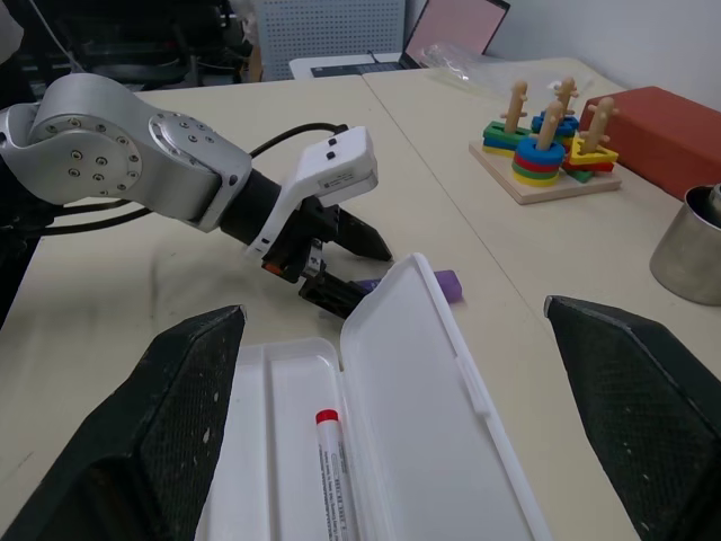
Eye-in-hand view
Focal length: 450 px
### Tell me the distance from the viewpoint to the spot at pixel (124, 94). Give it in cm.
26.2 cm

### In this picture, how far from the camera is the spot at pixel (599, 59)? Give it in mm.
767 mm

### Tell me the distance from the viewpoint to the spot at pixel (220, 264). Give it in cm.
38.0 cm

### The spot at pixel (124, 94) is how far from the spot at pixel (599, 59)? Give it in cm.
80.9 cm

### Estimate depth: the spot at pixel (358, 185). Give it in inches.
11.1 in

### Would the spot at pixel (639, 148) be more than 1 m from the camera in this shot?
nope

